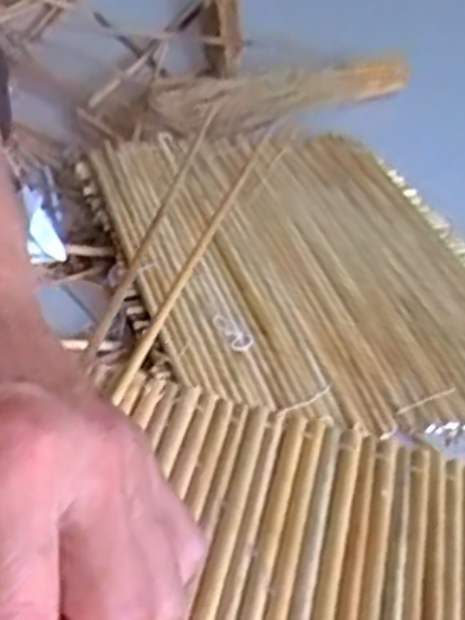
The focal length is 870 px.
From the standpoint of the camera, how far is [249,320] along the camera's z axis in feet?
2.934

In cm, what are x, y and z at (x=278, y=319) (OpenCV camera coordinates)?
(4.5, 1.1, 89.0)

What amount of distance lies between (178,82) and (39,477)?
100.7 centimetres

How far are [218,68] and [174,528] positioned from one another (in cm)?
103.6

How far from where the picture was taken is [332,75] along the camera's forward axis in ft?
3.945

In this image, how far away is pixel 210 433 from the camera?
1.102ft

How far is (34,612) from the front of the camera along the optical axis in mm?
205

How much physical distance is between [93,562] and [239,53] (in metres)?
1.071

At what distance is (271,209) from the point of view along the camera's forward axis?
3.335 feet

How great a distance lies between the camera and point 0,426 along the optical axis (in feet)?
0.702

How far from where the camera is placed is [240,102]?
1.116 m

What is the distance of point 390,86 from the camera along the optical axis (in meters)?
1.171

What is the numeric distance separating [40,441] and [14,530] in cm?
2.3

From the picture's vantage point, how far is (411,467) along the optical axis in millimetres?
335

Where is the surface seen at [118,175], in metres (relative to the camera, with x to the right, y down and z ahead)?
(-0.133, -0.151, 1.026)

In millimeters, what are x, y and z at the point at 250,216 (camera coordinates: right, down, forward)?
(18, -101, 999)
